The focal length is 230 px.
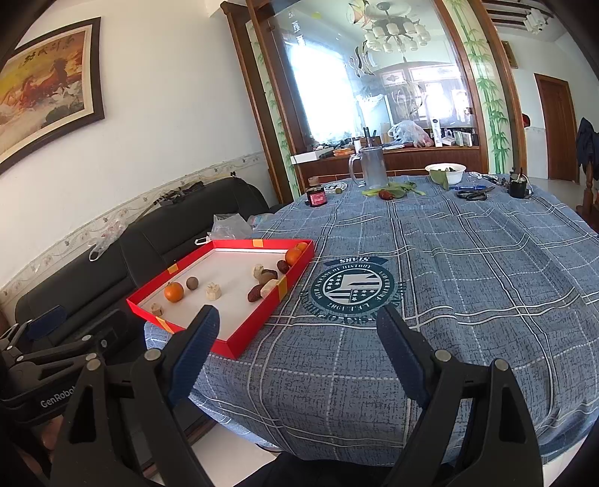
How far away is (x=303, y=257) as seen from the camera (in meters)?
0.38

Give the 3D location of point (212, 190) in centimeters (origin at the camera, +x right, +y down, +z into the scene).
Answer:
(-53.9, -36.9, 138.1)

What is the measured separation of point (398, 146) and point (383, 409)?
1.27m

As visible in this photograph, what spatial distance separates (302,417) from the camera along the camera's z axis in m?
0.17

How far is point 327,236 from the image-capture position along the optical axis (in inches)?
19.02

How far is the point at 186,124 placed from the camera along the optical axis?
133.3cm

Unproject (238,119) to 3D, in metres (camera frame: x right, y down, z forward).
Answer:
(-0.486, -1.078, 1.681)

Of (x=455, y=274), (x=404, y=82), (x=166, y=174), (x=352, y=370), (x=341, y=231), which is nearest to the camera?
(x=352, y=370)

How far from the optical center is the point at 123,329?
0.399ft

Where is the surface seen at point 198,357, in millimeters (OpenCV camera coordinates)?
(-41, 46, 82)

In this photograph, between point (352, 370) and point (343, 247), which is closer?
point (352, 370)

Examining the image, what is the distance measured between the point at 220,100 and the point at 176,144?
55.6 cm

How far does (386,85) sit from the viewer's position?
1059 millimetres

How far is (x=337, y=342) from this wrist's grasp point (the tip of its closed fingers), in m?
0.12

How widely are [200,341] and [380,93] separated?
1.53 metres

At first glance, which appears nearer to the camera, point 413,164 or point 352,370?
point 352,370

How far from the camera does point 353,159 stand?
0.68 m

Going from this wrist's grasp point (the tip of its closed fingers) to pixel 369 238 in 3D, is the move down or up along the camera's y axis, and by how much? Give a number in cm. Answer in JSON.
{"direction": "up", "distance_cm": 5.3}

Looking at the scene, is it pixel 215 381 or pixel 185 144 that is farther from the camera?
pixel 185 144

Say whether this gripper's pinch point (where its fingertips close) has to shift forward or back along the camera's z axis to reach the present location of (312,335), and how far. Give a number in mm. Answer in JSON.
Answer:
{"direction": "forward", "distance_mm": 113}

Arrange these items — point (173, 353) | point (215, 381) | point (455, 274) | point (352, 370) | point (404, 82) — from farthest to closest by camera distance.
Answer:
point (404, 82), point (455, 274), point (215, 381), point (352, 370), point (173, 353)

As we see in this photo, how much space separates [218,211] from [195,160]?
0.47 meters

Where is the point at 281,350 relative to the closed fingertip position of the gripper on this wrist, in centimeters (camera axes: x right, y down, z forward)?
(-1.7, 7.2, 9.6)

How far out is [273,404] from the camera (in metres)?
0.18

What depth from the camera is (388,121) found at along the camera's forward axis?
3.904ft

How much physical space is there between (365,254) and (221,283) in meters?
0.25

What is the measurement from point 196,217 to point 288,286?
1.11 meters
